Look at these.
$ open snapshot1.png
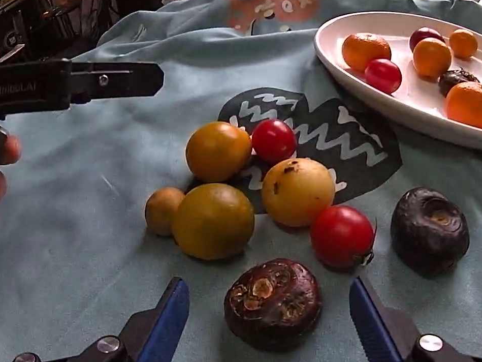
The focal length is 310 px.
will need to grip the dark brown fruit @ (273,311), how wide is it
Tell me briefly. 4.1 cm or so.
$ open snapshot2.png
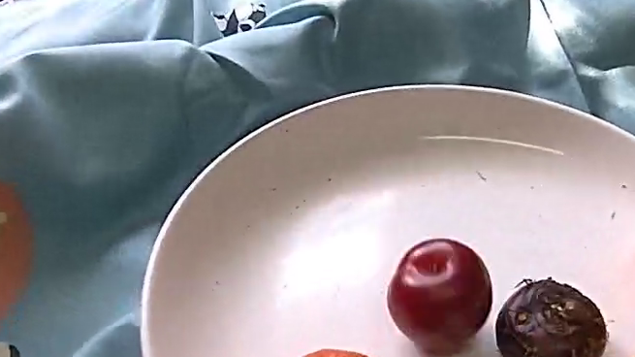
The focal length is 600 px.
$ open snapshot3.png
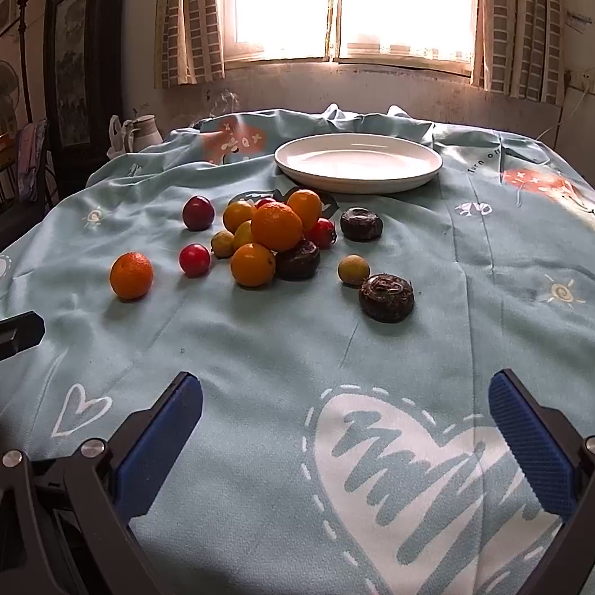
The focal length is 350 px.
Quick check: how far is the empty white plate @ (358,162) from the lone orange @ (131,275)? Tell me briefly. Best guess: 39.4 cm.
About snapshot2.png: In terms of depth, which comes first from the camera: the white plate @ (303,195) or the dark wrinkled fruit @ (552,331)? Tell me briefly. The dark wrinkled fruit is closer to the camera.
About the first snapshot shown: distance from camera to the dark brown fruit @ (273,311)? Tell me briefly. That's 11.9 cm.
